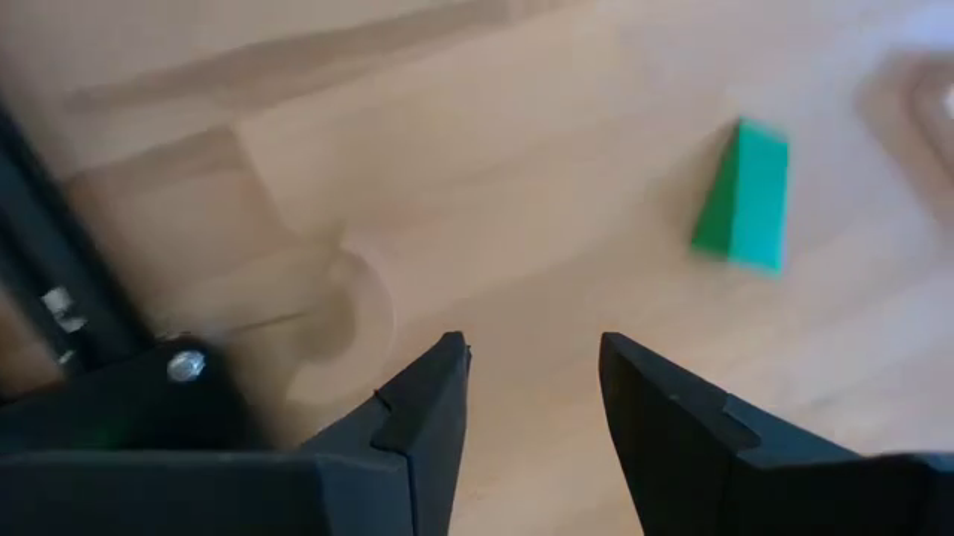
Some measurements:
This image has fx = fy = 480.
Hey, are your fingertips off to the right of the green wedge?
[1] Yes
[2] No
2
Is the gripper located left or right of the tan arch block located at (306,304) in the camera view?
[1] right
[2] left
1
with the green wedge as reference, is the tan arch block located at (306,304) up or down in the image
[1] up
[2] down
2
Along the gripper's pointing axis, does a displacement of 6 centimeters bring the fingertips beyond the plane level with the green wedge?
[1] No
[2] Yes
1
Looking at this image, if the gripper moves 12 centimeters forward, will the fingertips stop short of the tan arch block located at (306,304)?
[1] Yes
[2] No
2
